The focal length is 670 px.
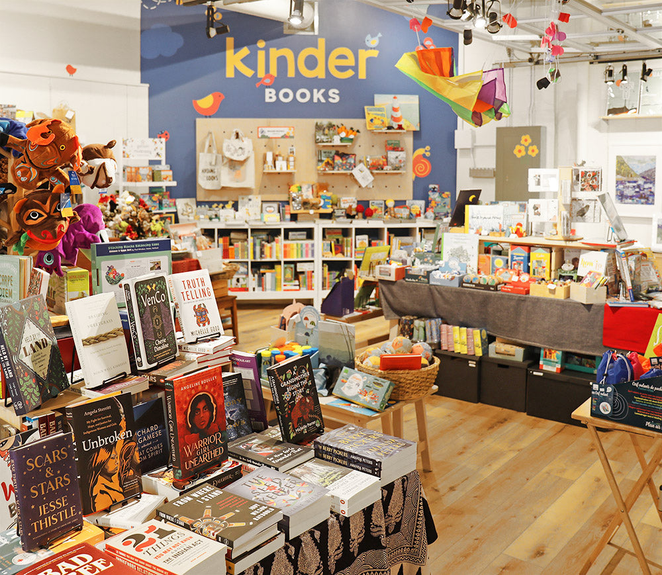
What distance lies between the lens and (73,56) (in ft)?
25.8

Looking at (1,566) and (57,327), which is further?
(57,327)

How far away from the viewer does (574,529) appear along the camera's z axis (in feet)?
11.3

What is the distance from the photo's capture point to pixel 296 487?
1.98 metres

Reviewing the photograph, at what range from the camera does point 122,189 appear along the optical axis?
8234mm

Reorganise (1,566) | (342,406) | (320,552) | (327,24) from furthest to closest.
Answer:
(327,24)
(342,406)
(320,552)
(1,566)

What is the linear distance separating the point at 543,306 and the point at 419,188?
4897 millimetres

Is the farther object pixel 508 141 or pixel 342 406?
pixel 508 141

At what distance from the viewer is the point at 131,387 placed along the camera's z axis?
7.17ft

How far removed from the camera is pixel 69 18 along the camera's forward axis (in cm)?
780

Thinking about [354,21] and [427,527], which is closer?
[427,527]

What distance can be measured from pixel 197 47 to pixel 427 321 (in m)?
5.47

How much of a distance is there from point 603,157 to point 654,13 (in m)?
2.11

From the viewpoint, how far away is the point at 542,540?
3.34 metres

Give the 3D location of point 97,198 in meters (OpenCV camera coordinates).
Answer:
(-2.77, -1.05, 7.95)

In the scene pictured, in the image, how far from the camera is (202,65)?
8.94 meters

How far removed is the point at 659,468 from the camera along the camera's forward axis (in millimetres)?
4129

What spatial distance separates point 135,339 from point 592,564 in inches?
90.2

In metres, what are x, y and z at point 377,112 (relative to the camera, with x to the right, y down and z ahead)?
(0.63, -2.42, 9.23)

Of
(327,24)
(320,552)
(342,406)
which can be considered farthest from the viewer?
(327,24)

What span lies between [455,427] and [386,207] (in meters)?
5.09

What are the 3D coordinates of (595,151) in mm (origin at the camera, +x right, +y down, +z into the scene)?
(3344, -1716, 8469)

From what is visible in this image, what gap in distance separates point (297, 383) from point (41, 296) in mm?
899
